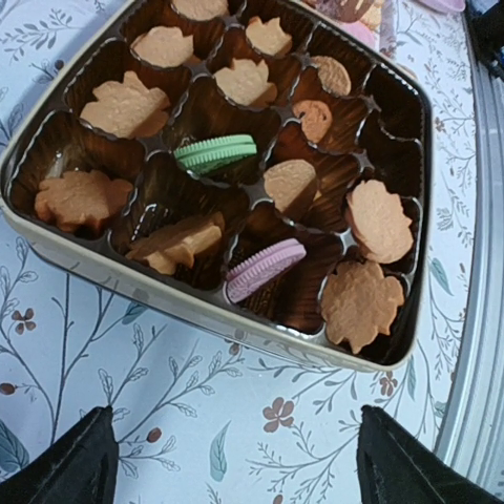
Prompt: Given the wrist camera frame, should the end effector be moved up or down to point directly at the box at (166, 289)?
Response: up

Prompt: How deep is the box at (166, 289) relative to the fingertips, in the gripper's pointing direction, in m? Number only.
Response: 0.032

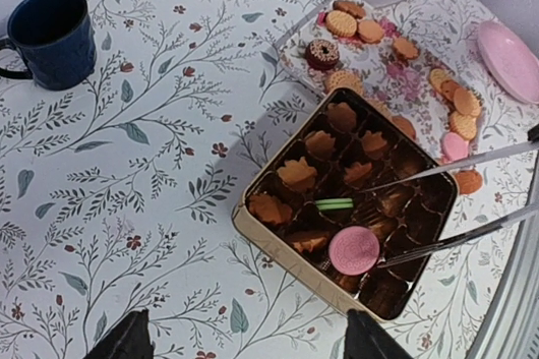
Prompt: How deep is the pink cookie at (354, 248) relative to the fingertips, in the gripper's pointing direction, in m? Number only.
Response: 0.157

